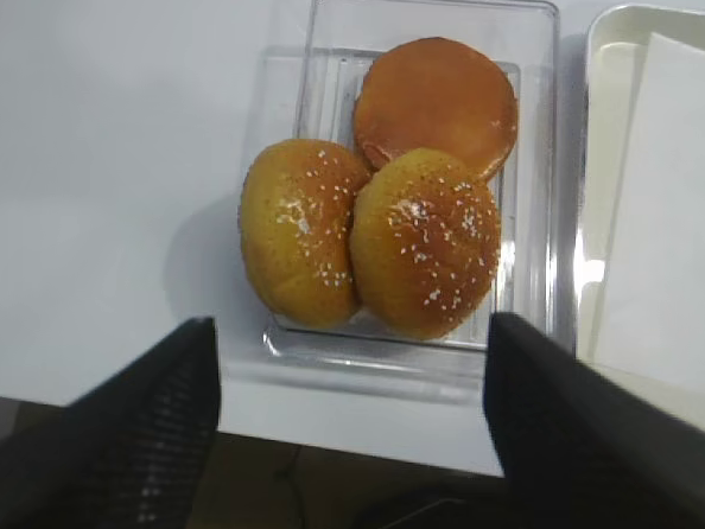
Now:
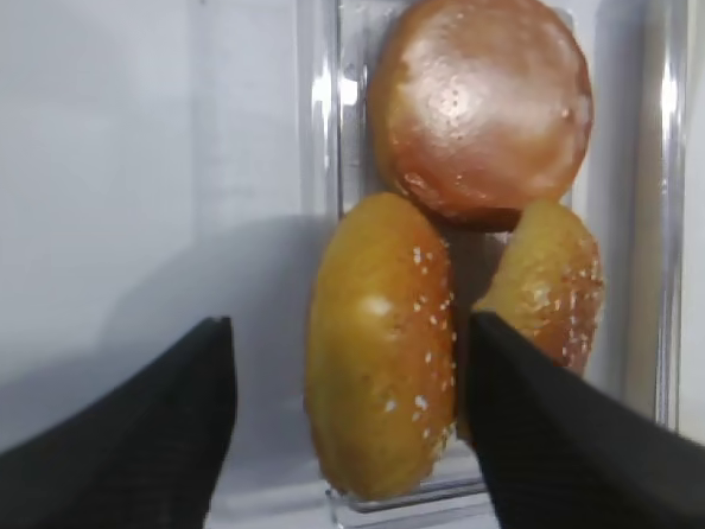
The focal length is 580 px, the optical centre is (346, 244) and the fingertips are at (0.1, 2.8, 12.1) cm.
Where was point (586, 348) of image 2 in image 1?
[450, 239]
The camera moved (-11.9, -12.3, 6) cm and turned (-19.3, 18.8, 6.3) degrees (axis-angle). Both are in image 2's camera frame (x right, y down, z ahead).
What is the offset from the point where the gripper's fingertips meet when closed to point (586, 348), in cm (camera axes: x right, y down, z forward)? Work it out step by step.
Same point in image 1: (450, 239)
Lens distortion: small
With the camera's turn undone = (450, 239) rotated by (19.3, -18.8, -6.3) degrees = (244, 33)
Disparity in x = 244 - 586 = -342 px
Pixels from centre = 244 - 346 = -102 px
Depth = (focal length · move right - pixels from centre · move ahead) / disparity = (580 · (-11.9) - (-102) · 6) / (-342) = (-6902 - (-612)) / (-342) = -6290 / (-342) = 18.4 cm
Right of the camera = (x - centre x) · depth / focal length = (586 - 346) · 18.4 / 580 = 7.6 cm
Down from the camera = (y - centre y) · depth / focal length = (348 - 244) · 18.4 / 580 = 3.3 cm
Offset = (right, down, depth) - fingertips = (7.6, 3.3, 18.4) - (0.1, 2.8, 12.1) = (7.5, 0.5, 6.3) cm
If I closed now, would that point be between the fingertips? no
